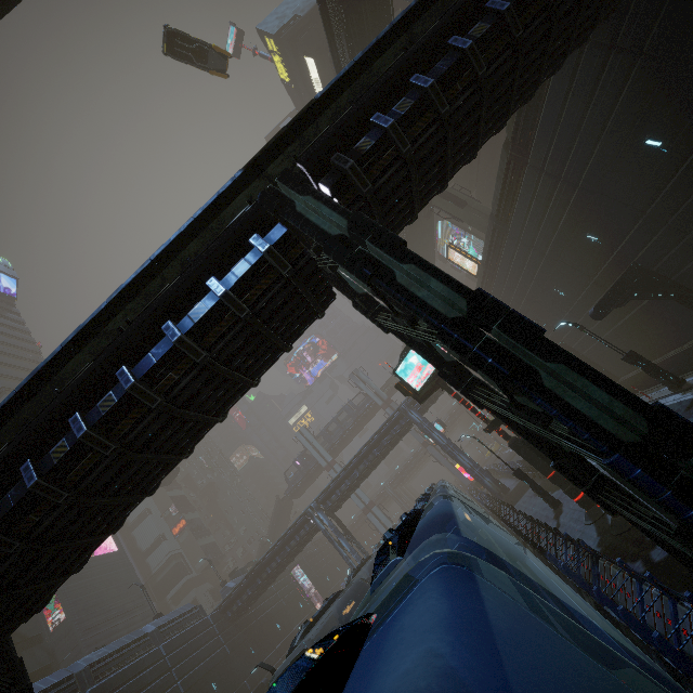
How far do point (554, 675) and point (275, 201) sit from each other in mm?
8462

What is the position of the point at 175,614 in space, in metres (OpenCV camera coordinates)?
(-14.95, 23.49, 30.38)

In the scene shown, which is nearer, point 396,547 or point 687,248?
point 396,547

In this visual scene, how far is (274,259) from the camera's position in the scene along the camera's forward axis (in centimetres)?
754

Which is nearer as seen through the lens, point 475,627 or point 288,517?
point 475,627

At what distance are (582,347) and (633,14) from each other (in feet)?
71.9

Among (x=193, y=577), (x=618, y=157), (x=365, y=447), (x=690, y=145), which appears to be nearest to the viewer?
(x=690, y=145)

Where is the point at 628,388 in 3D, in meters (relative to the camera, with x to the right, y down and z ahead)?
(18.85, 2.79, 23.16)

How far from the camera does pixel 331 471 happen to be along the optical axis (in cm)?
5788

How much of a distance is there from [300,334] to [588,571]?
1094 cm

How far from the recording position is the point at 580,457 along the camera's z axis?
7020 mm

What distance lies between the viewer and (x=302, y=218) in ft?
24.9

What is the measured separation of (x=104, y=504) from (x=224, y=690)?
3122 centimetres

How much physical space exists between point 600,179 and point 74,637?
180ft

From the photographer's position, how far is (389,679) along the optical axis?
9.89 ft

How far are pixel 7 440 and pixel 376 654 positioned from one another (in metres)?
8.90

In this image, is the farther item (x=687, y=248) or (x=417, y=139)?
(x=687, y=248)

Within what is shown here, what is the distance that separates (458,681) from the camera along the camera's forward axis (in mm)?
2896

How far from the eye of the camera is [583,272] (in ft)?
71.2

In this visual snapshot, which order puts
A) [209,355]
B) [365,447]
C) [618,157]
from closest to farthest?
[209,355] < [618,157] < [365,447]

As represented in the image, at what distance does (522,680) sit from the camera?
2801 millimetres

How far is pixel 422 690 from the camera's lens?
9.63 ft

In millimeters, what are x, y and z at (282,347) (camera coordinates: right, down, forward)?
(-1694, 14, 9109)
